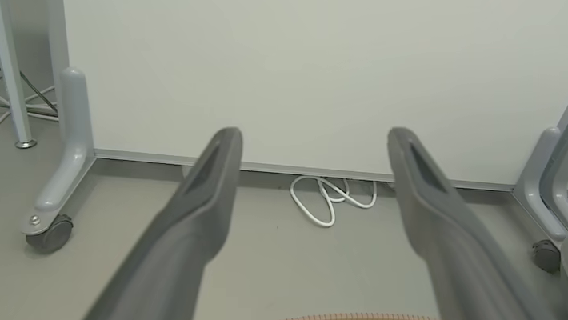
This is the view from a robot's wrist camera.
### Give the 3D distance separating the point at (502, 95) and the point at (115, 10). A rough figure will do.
72cm.

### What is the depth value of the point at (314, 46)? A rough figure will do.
67cm.

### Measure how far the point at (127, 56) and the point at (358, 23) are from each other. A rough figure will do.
40cm.

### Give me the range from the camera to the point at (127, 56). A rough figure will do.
68cm.

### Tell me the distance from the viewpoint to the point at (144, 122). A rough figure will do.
76cm.

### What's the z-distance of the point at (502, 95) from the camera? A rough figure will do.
73cm.

